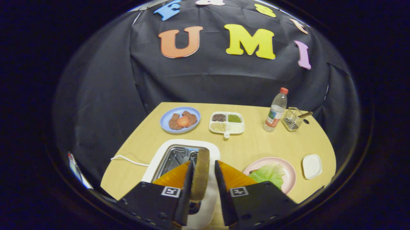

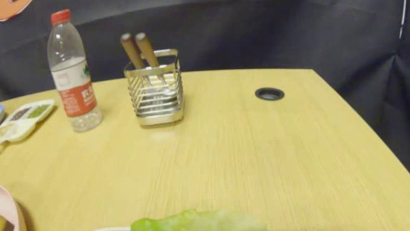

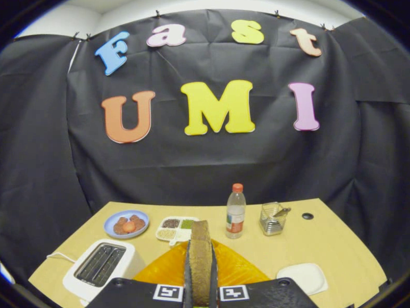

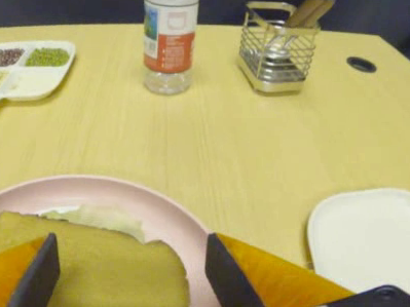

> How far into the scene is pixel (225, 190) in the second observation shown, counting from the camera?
231 millimetres
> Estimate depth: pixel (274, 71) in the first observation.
559 millimetres
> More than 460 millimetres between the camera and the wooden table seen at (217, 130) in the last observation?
no
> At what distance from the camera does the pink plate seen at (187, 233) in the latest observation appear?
235 millimetres
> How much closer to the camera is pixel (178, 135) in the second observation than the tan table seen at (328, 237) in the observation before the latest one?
74 millimetres
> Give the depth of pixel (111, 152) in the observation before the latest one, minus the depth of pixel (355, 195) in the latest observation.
549 millimetres
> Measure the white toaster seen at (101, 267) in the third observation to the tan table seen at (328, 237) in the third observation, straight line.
714 millimetres
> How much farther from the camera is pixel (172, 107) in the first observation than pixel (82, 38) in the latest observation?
118 millimetres
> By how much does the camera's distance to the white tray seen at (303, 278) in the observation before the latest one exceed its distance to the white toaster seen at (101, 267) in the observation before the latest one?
47 millimetres
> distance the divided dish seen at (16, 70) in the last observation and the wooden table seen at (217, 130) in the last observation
287 millimetres
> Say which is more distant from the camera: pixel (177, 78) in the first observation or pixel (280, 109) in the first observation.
pixel (177, 78) in the first observation
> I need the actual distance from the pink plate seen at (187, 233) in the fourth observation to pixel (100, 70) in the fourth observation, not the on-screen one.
325 millimetres
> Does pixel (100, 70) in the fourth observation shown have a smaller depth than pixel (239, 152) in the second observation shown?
no
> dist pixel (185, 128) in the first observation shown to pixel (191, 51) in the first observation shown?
560 millimetres
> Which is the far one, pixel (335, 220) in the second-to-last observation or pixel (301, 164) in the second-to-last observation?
pixel (301, 164) in the second-to-last observation
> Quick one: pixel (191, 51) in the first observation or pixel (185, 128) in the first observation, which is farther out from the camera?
pixel (191, 51) in the first observation
